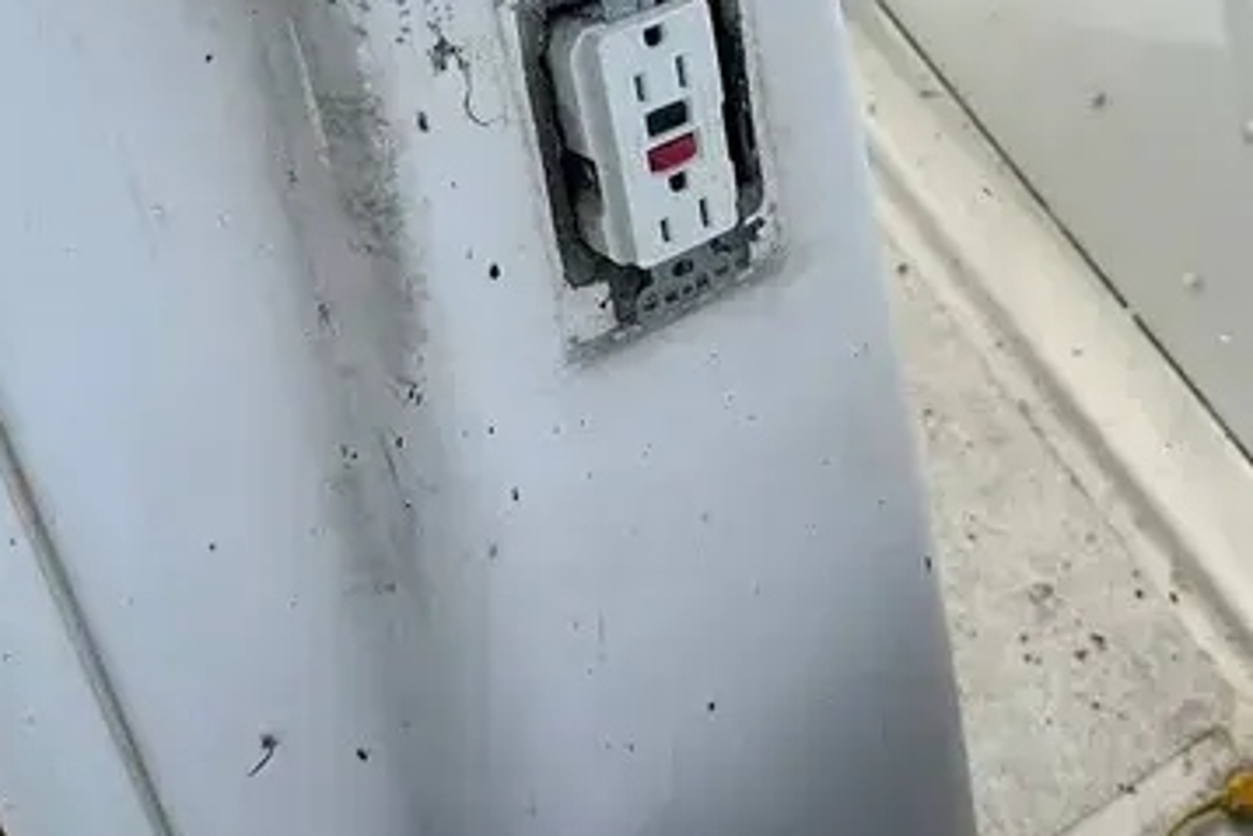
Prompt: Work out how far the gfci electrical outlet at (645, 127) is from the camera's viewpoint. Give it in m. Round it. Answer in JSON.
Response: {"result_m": 0.66}

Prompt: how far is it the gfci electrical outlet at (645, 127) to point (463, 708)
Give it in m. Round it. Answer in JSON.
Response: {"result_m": 0.19}

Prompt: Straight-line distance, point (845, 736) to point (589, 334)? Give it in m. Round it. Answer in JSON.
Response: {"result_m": 0.21}

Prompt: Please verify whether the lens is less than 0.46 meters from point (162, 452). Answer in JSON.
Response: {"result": false}

